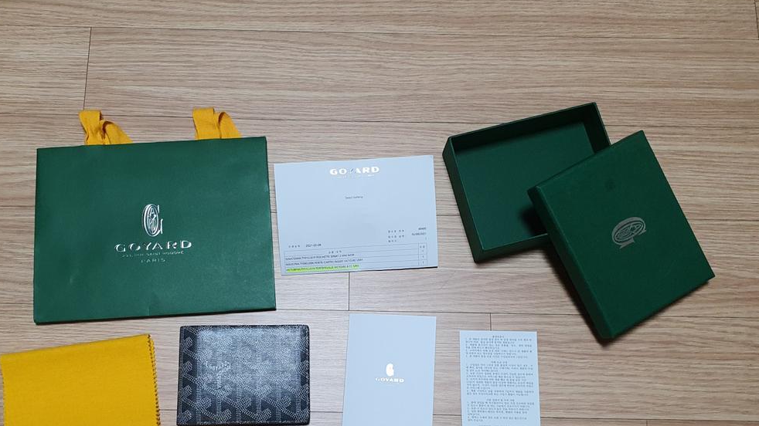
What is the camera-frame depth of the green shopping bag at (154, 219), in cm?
70.3
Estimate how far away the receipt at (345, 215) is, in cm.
70.6
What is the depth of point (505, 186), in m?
0.672
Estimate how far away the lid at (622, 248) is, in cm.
67.0
